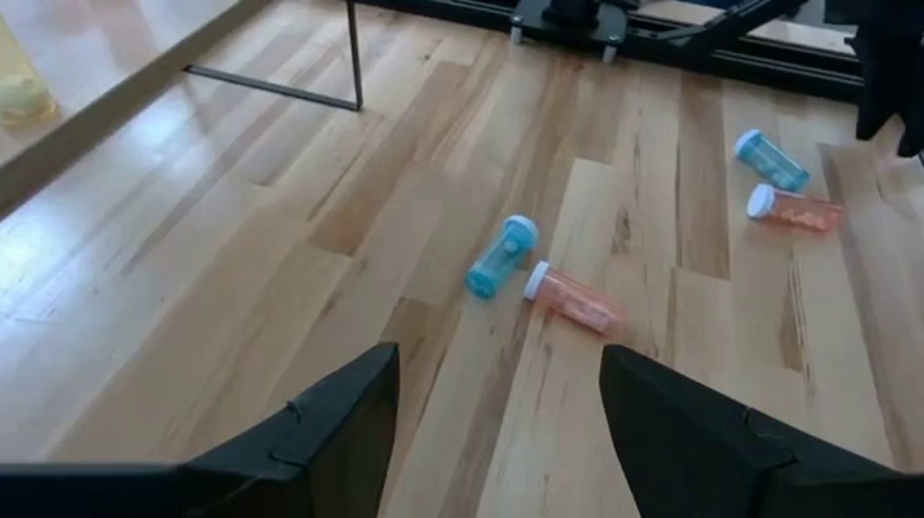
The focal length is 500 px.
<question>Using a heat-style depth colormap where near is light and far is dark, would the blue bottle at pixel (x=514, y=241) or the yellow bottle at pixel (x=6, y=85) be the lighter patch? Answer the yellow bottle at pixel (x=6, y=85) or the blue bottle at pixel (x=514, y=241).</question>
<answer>the yellow bottle</answer>
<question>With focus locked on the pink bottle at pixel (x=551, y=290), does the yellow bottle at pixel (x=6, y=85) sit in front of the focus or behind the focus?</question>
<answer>in front of the focus</answer>
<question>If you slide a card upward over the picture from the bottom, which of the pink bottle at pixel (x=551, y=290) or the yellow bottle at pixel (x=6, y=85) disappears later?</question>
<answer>the yellow bottle</answer>
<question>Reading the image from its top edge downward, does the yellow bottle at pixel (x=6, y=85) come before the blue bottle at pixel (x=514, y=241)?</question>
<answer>yes</answer>
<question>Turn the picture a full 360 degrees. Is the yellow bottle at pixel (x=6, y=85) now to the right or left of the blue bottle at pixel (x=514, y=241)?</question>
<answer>left</answer>
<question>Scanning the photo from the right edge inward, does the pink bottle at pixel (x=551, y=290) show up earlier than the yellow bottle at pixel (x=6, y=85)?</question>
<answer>yes</answer>
